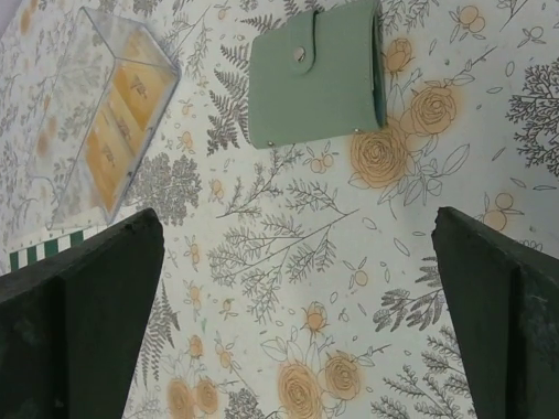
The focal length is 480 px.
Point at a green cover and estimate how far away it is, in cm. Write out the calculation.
Pixel: (318, 85)
Edges: (304, 12), (323, 138)
Apparent size = √((323 − 304)² + (138 − 12)²) = 127 px
True size ≈ 8.2 cm
Depth = focal length × true size ÷ apparent size = 480 × 8.2 ÷ 127 = 31.0 cm
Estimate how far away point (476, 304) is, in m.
0.12
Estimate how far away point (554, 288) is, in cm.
8.3
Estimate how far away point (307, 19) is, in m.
0.30
